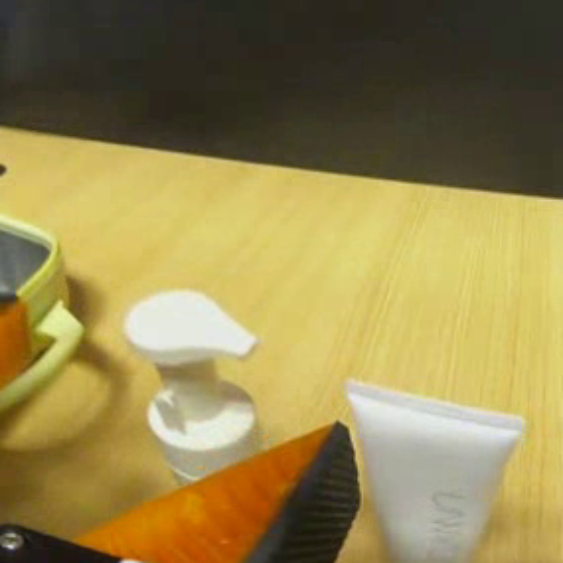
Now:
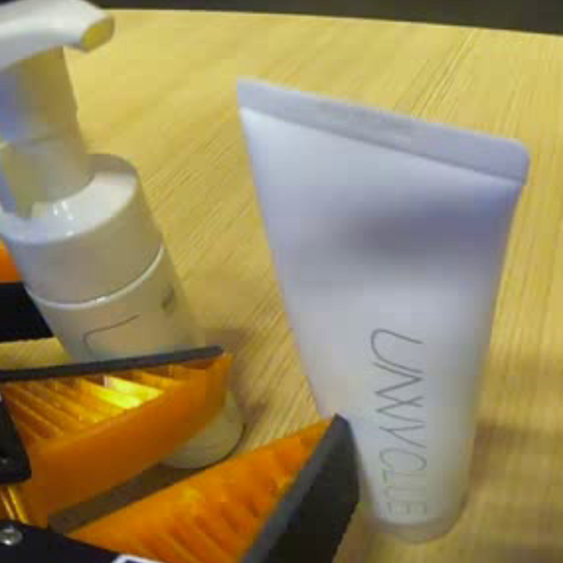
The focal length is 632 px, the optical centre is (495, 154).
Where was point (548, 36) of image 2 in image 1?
[493, 192]
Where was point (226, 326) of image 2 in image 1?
hidden
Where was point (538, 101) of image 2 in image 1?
[488, 260]
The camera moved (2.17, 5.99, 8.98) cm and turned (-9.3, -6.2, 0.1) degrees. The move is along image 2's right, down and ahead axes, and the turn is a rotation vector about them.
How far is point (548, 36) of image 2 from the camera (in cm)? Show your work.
In image 1: (493, 192)
Lens distortion: too large to triangulate
Depth by eye ≈ 57.2 cm
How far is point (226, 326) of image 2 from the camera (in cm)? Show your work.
In image 1: hidden, so can't triangulate
Depth by eye ≈ 26.1 cm
